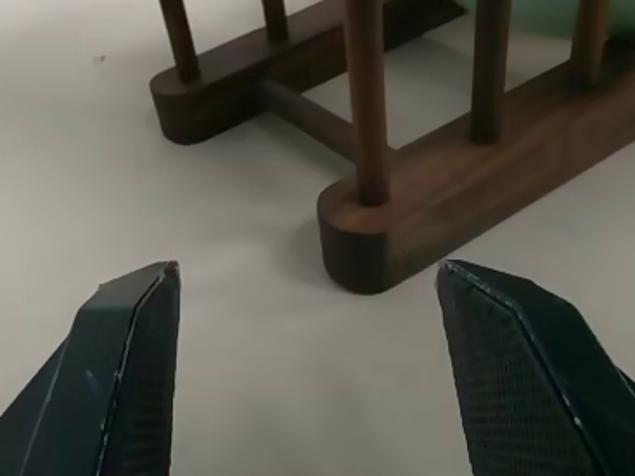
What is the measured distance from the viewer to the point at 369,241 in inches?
6.26

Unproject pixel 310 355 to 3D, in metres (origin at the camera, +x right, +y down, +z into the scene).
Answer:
(-0.002, 0.025, 0.147)

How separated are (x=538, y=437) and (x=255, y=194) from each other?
134mm

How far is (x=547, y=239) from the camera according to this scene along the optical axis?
0.566ft

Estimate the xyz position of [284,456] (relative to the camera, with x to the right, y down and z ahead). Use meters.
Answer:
(-0.006, 0.039, 0.122)

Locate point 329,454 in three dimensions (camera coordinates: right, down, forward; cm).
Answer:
(0.2, 3.8, 12.2)

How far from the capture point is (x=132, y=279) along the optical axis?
0.292 ft

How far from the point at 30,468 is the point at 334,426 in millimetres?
76

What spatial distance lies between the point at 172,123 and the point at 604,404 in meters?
0.178

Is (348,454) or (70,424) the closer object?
(70,424)

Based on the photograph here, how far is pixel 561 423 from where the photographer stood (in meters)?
0.069

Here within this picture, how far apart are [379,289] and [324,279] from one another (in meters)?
0.014

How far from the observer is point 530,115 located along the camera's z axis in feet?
0.617

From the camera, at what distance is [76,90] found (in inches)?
9.98

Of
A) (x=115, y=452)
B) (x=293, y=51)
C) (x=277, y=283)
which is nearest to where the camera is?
(x=115, y=452)

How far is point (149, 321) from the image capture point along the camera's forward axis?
0.081 m

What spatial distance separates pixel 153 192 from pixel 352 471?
112 millimetres

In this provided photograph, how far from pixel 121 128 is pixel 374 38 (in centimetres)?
11.9

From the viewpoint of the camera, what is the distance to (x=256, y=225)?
0.185 meters

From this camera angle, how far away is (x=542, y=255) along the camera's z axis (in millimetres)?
168

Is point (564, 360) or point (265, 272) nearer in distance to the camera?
point (564, 360)

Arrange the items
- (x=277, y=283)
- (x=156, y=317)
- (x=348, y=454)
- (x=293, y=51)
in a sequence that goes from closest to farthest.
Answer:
1. (x=156, y=317)
2. (x=348, y=454)
3. (x=277, y=283)
4. (x=293, y=51)

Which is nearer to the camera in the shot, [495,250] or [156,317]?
[156,317]
